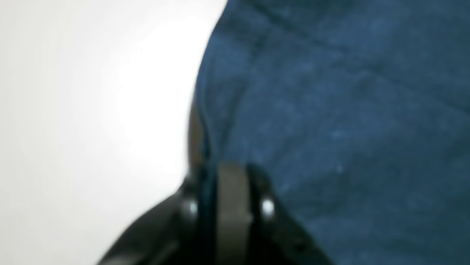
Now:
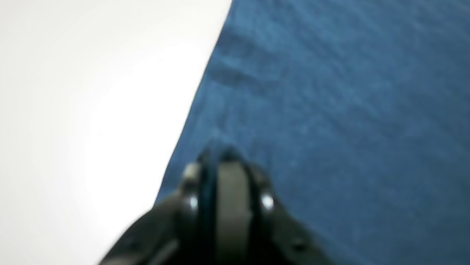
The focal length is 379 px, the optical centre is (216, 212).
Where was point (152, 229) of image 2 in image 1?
on the gripper
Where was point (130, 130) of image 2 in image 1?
out of view
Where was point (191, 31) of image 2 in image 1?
out of view
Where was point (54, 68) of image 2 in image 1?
out of view
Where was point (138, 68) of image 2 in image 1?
out of view
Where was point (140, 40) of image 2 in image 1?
out of view
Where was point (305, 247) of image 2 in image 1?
on the gripper
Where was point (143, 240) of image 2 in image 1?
on the gripper
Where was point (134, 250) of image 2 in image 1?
on the gripper
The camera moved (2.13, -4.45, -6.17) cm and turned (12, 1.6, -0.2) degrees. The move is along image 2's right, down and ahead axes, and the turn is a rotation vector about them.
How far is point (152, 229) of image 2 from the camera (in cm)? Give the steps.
In image 1: it moves with the camera, so can't triangulate
Depth by eye ≈ 9.1 cm
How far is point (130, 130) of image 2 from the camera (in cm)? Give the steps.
In image 1: out of view, so can't triangulate
Depth by eye ≈ 21.2 cm
